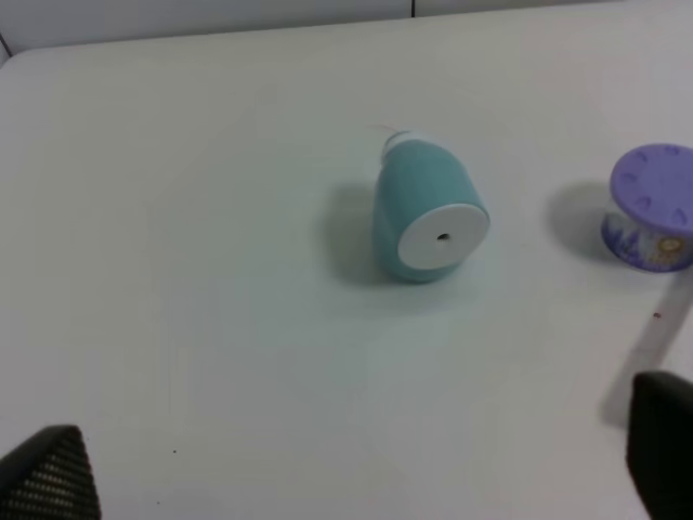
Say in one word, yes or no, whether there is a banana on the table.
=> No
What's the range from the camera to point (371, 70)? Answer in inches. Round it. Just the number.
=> 24
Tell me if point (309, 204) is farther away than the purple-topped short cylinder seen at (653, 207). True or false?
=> True.
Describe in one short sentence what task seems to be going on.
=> The open gripper seems to be approaching objects on a white table, perhaps to pick one up.
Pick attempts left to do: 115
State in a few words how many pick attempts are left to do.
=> 115 pick attempts
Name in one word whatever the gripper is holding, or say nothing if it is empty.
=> Nothing
